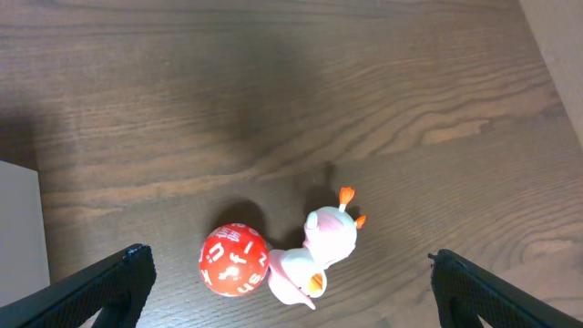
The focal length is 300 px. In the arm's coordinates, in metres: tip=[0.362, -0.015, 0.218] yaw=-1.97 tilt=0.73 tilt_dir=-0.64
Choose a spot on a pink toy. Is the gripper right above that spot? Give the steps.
Pink toy: at (298, 264)
Spot straight below the gripper: (248, 255)
Error right in the picture ≈ 0.048 m
Error up in the picture ≈ -0.009 m
Picture right, in the arm's axes = (cos(yaw), sin(yaw)) = (cos(-1.97), sin(-1.97)) = (-0.389, -0.921)
Picture up, in the arm's axes = (-sin(yaw), cos(yaw)) = (0.921, -0.389)
Move = error right * picture right + error up * picture up = 0.048 * (-0.389, -0.921) + (-0.009) * (0.921, -0.389) = (-0.027, -0.041) m
Target = tip + move = (0.362, -0.015) + (-0.027, -0.041) = (0.335, -0.056) m
Length of the move = sqrt((-0.027)^2 + (-0.041)^2) = 0.049 m
Lined up (within 0.02 m)? 0.049 >= 0.02, so no
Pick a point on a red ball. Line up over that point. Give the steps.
Red ball: at (233, 261)
Spot straight below the gripper: (248, 255)
Error right in the picture ≈ -0.012 m
Error up in the picture ≈ -0.004 m
Picture right, in the arm's axes = (cos(yaw), sin(yaw)) = (cos(-1.97), sin(-1.97)) = (-0.389, -0.921)
Picture up, in the arm's axes = (-sin(yaw), cos(yaw)) = (0.921, -0.389)
Move = error right * picture right + error up * picture up = -0.012 * (-0.389, -0.921) + (-0.004) * (0.921, -0.389) = (0.001, 0.013) m
Target = tip + move = (0.362, -0.015) + (0.001, 0.013) = (0.363, -0.002) m
Length of the move = sqrt(0.001^2 + 0.013^2) = 0.013 m
Already lined up (within 0.02 m)? 0.013 < 0.02, so yes
